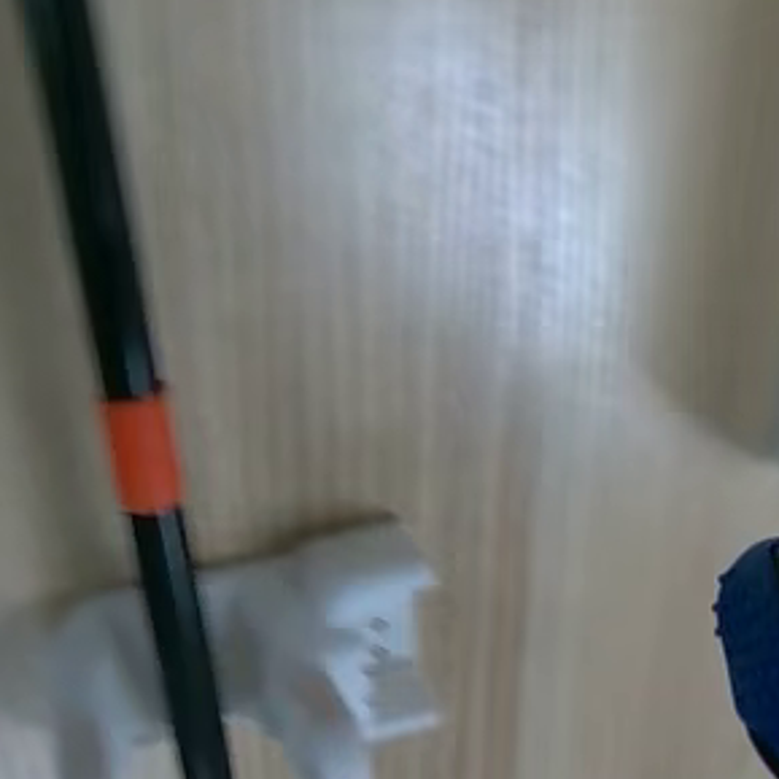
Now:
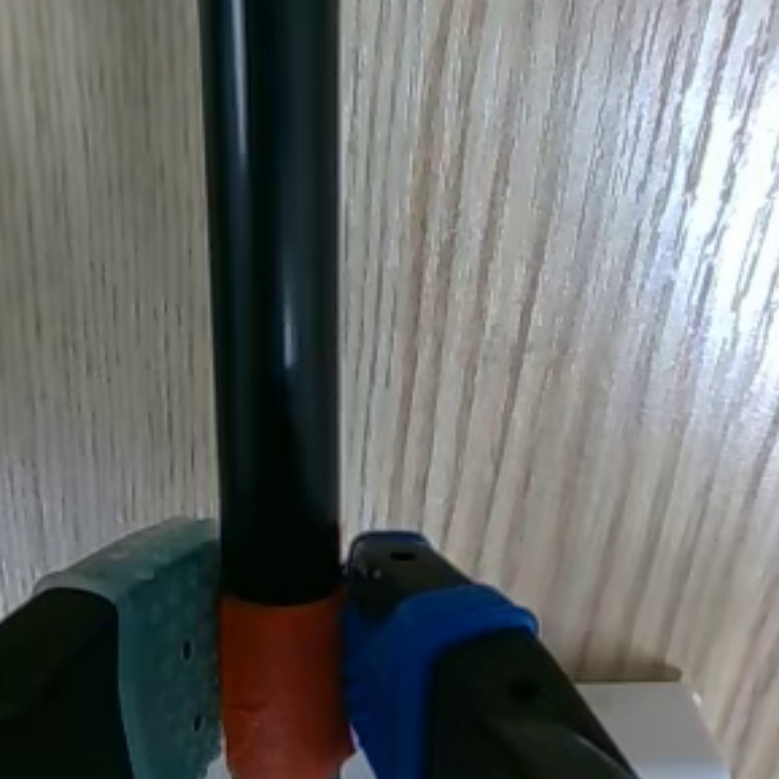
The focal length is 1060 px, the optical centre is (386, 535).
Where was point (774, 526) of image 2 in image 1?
[433, 404]
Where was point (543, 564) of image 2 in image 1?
[288, 455]
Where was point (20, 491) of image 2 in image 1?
out of view
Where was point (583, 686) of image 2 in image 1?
[332, 533]
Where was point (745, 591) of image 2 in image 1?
[425, 451]
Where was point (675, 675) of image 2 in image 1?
[393, 517]
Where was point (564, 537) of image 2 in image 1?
[299, 434]
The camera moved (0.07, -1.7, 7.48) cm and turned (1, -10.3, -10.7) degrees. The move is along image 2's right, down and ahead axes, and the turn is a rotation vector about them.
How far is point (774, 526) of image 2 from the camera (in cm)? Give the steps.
Match in image 1: (433, 404)
Lens distortion: small
Corrected for the turn = (433, 404) rotated by (-1, 10.3, 10.7) degrees = (649, 449)
Disparity in x = 649 − 774 = -125 px
Pixels from centre = 649 − 386 = 263 px
Depth = (focal length × move right − pixels from centre × move ahead) ÷ disparity = (1060 × 0.07 − 263 × 7.48) ÷ (-125) = (74.2 − 1967.24) ÷ (-125) = -1893.04 ÷ (-125) = 15.1 cm
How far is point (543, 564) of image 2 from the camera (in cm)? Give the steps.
Match in image 1: (288, 455)
Lens distortion: small
Corrected for the turn = (288, 455) rotated by (-1, 10.3, 10.7) degrees = (493, 474)
Disparity in y = 474 − 564 = -90 px
Pixels from centre = 474 − 535 = -61 px
Depth = (focal length × move down − pixels from centre × move ahead) ÷ disparity = (1060 × (-1.7) − (-61) × 7.48) ÷ (-90) = (-1802 − (-456.28)) ÷ (-90) = -1345.72 ÷ (-90) = 15.0 cm
